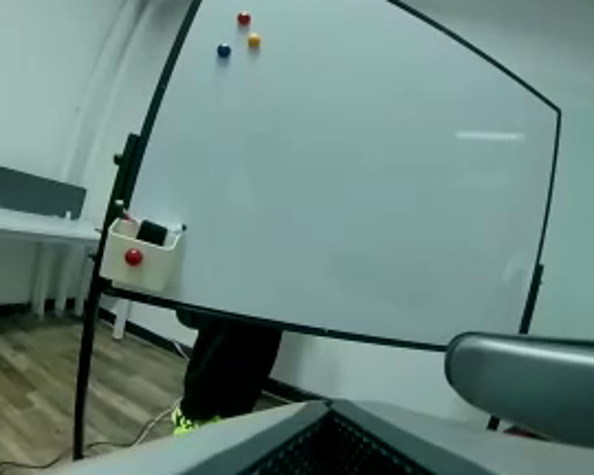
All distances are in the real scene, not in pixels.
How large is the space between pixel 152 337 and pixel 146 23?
100.47 inches

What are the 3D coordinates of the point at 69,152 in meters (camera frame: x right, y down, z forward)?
(-1.728, -0.643, 2.226)

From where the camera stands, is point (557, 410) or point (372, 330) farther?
point (372, 330)

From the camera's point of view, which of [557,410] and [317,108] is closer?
[557,410]

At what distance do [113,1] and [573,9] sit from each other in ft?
10.980

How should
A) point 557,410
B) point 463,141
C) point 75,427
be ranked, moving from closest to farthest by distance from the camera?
point 557,410, point 75,427, point 463,141

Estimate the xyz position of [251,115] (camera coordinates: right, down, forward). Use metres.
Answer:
(-0.099, -0.264, 0.692)

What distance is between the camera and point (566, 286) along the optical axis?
1.470 metres

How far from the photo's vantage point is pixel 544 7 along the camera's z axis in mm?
1653

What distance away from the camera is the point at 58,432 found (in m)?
1.158

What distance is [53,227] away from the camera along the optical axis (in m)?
1.778

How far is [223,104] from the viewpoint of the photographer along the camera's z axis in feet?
2.217

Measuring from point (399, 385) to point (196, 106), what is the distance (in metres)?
1.837

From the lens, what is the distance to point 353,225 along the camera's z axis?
0.763 metres

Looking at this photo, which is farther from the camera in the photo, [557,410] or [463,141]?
[463,141]

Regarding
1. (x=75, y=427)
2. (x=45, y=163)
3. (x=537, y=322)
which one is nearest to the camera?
(x=75, y=427)

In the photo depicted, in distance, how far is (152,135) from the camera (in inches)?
25.41

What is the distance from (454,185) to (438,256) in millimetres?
197

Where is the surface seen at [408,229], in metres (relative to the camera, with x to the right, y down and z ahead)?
(0.278, -0.020, 0.802)

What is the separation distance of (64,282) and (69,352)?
0.727m

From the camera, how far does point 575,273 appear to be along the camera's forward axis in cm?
146.0

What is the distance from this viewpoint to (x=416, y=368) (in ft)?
5.906

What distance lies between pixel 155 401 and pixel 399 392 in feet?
4.625
